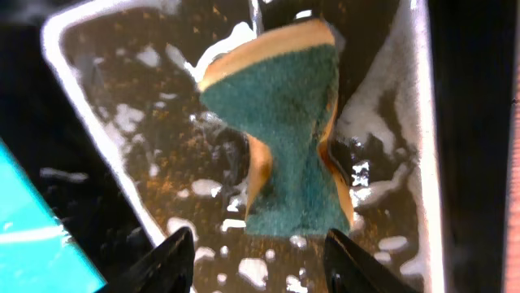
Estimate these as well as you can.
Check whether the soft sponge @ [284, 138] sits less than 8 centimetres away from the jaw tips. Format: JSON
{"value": true}

